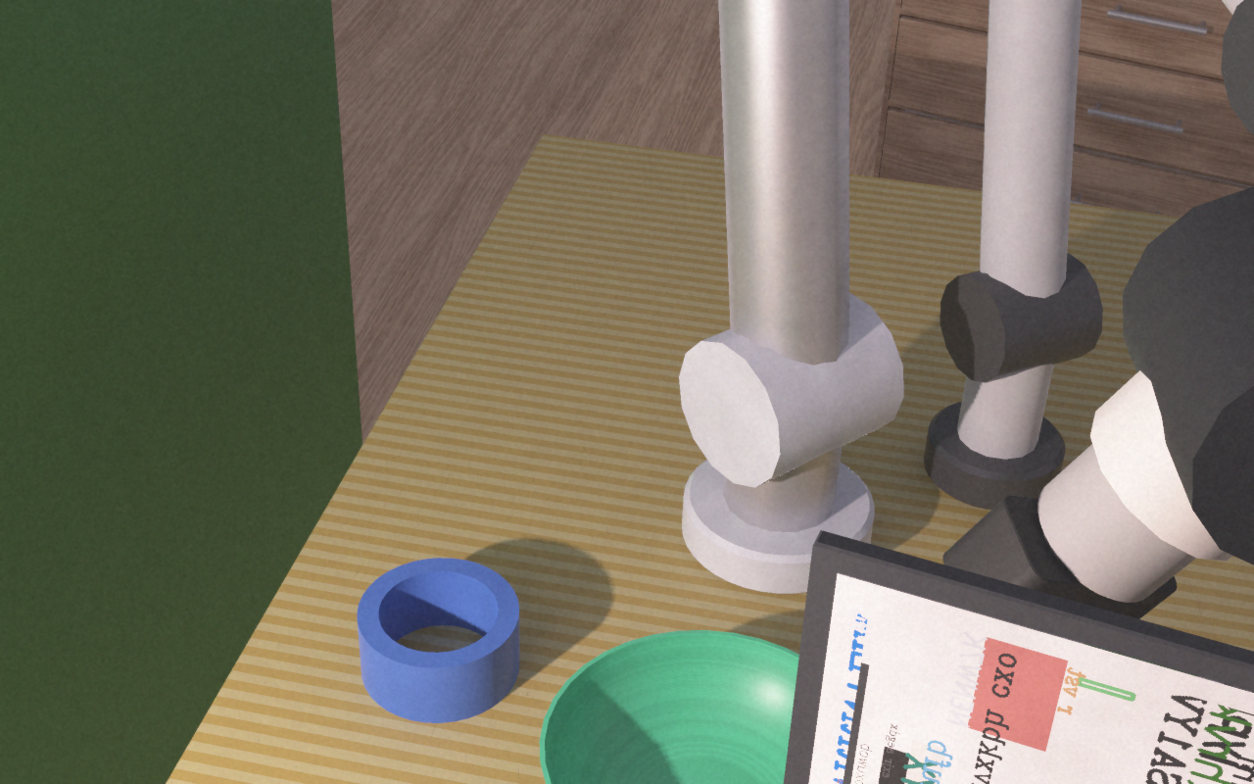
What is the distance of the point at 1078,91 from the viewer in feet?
8.50

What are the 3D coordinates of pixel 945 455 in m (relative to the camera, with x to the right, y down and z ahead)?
(0.236, 0.047, 1.276)

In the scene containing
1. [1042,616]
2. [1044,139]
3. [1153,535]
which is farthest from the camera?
[1044,139]

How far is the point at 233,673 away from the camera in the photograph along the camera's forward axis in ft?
3.66

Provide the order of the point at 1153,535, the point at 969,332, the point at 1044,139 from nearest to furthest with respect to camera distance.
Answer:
1. the point at 1153,535
2. the point at 1044,139
3. the point at 969,332

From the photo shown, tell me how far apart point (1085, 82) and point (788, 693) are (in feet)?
5.73

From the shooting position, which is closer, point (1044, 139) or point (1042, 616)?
point (1042, 616)

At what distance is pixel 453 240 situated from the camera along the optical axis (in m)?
2.97

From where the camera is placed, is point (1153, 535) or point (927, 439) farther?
point (927, 439)

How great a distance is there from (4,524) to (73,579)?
5.23 inches

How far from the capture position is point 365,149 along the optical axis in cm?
323.6

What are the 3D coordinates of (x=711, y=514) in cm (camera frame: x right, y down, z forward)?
(5.9, 8.6, 120.8)

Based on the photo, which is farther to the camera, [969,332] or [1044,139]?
[969,332]

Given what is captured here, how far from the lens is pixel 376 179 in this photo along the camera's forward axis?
314.1 centimetres

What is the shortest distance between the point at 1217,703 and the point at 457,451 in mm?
863

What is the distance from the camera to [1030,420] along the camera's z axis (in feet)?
4.12

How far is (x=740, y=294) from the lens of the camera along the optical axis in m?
1.11

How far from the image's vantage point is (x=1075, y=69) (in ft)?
3.75

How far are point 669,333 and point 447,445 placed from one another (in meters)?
0.24

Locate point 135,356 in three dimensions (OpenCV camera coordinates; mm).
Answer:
(-405, -29, 1420)

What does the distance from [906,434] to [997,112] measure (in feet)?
0.98

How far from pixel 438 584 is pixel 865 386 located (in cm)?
31.1

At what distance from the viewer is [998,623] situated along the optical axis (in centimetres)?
52.5
